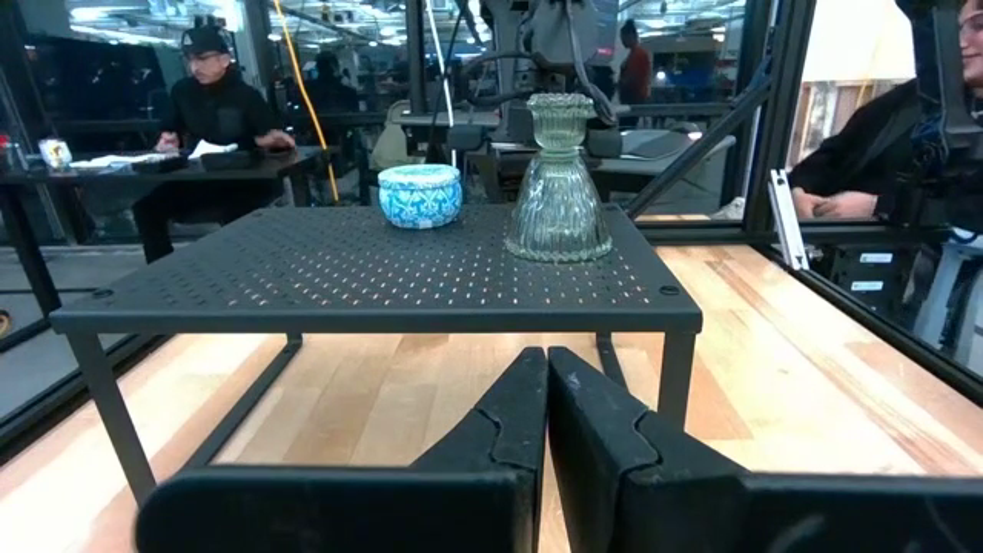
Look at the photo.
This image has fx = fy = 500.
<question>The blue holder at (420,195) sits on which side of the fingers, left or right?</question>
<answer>left</answer>
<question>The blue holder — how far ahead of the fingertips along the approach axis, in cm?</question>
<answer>approx. 27.4 centimetres</answer>
